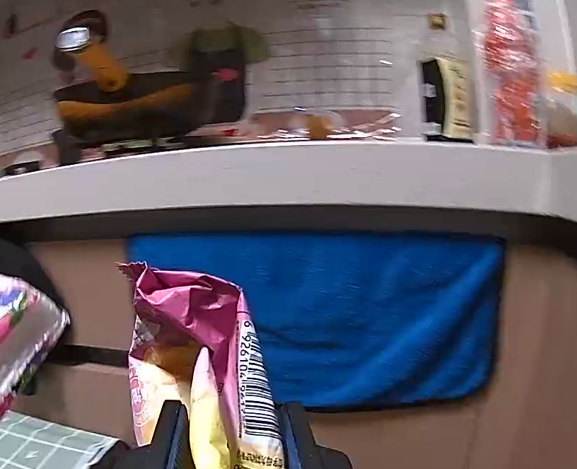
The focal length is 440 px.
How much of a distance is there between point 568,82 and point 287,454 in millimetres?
697

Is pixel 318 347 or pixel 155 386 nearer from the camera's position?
pixel 155 386

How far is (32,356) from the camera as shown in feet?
0.498

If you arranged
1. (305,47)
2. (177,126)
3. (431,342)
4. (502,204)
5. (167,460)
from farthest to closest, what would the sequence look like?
(305,47) > (177,126) > (431,342) > (502,204) > (167,460)

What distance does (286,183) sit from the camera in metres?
0.367

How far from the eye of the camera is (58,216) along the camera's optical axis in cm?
41.6

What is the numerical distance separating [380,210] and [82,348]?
14.67 inches

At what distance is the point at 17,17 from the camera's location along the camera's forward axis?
40.74 inches

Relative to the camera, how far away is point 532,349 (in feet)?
1.181

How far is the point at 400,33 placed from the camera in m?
0.866

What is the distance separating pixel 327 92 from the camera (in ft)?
3.022

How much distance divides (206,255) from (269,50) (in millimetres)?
685

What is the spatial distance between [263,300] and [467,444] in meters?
0.261

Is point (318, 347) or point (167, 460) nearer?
point (167, 460)

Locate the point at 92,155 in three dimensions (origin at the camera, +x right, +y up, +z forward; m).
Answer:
(-0.335, 0.146, 0.698)

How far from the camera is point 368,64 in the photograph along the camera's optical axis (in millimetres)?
892

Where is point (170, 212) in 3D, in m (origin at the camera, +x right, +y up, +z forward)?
(-0.114, 0.023, 0.414)
